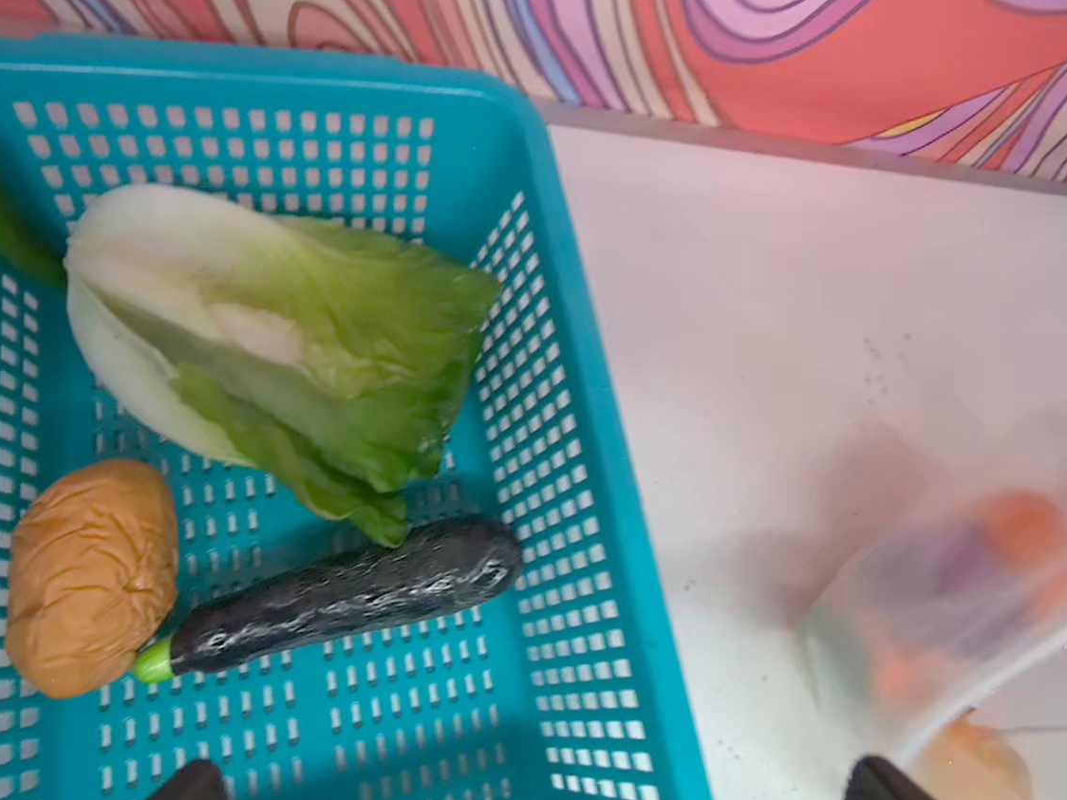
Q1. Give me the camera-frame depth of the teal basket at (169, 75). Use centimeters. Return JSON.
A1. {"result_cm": 25.6}

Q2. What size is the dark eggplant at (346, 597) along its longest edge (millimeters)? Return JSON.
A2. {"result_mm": 163}

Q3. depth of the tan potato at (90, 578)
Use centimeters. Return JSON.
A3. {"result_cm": 23.0}

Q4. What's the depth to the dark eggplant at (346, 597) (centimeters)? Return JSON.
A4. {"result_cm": 27.5}

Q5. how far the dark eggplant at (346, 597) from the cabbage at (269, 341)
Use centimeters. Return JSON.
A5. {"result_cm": 10.7}

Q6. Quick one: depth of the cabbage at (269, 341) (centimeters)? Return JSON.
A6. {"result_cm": 23.7}

